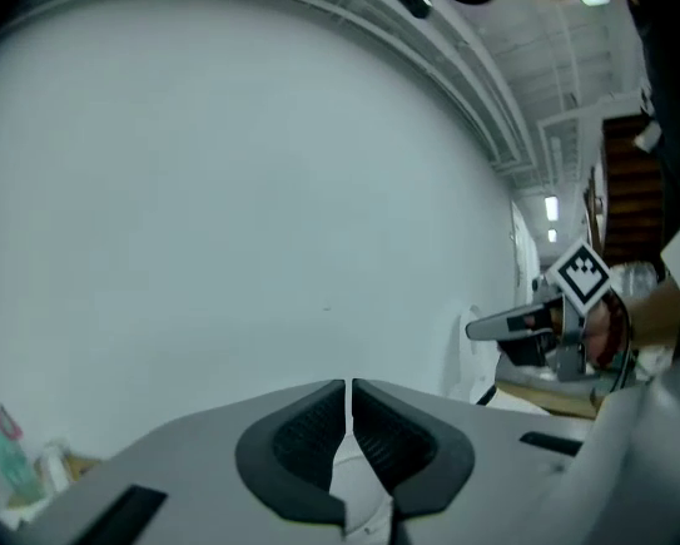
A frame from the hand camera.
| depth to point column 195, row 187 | 0.398 meters |
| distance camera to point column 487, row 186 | 1.528 meters |
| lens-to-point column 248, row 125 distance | 0.467 meters |
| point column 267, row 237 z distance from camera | 0.488 meters |
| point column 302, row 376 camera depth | 0.501 meters |
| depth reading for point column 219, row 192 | 0.429 meters |
